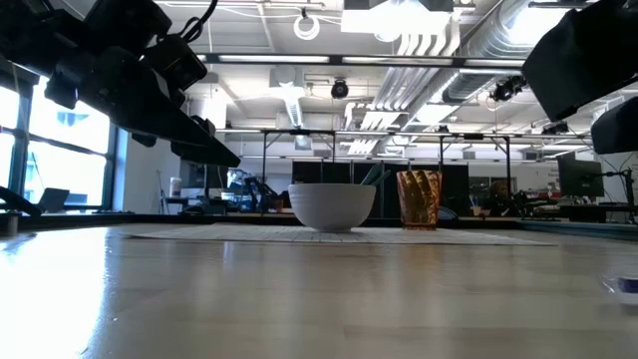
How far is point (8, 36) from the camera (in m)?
0.340
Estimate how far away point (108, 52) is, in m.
0.264
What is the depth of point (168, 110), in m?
0.293
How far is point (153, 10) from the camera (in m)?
0.364
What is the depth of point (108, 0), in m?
0.349
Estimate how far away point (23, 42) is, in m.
0.338
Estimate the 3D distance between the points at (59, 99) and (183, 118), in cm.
18.8
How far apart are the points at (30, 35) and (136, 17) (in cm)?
10.6
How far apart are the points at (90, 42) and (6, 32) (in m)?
0.075
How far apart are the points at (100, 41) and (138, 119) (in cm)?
14.3
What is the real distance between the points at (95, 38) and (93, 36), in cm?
0.6
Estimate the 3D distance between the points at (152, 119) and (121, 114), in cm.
2.4
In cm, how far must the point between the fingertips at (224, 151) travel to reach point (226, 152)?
4.4
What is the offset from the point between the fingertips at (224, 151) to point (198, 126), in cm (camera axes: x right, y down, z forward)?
-1.1, -1.9, -4.3
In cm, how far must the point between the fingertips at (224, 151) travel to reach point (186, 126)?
5.3
